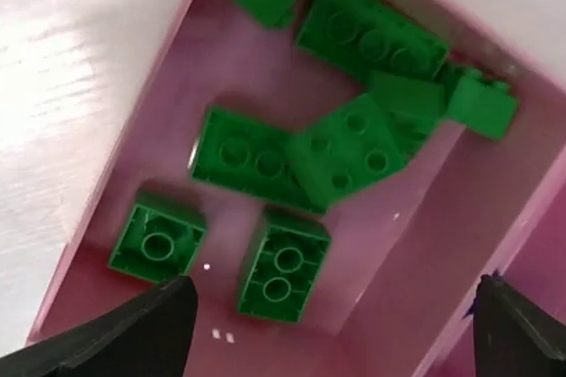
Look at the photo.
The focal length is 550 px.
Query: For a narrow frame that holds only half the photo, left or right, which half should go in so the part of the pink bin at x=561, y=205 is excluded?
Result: left
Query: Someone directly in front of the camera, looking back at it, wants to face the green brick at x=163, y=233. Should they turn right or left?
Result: right
